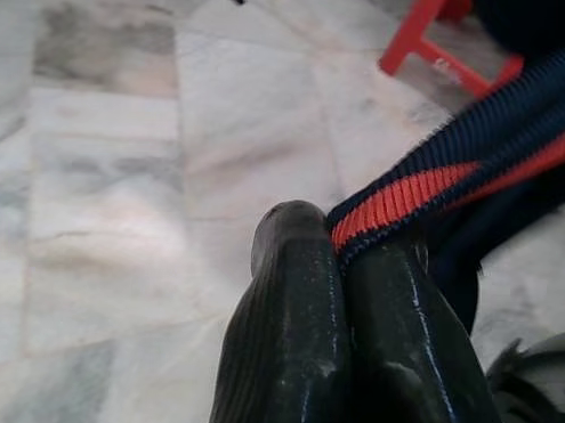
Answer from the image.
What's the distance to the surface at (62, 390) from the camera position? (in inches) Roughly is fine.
29 inches
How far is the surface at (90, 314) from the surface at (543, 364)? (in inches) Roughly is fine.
26 inches
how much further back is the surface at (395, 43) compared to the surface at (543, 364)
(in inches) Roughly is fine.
27 inches
